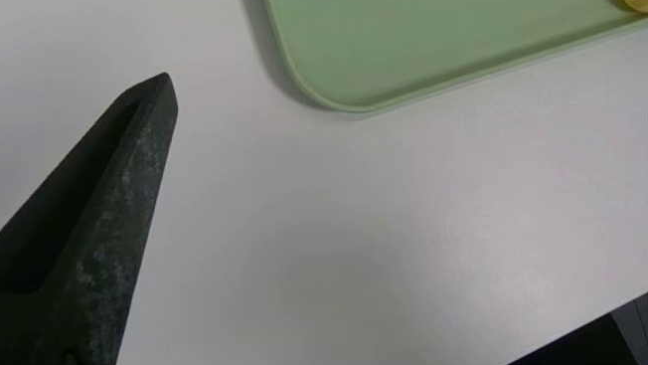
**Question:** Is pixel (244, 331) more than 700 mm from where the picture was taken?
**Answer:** No.

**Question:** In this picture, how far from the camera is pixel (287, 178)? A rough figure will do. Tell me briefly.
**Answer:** Pixel (287, 178) is at a depth of 291 mm.

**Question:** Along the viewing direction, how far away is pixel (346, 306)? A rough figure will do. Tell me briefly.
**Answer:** Pixel (346, 306) lies at roughly 298 mm from the camera.

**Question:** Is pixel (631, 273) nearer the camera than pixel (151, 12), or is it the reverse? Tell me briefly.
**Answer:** Comparing pixel (631, 273) and pixel (151, 12), the smaller distance from the camera belongs to pixel (151, 12).

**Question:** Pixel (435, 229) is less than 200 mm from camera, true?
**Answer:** No.

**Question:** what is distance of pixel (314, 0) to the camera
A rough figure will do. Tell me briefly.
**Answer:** The distance between the lens and pixel (314, 0) is 292 mm.

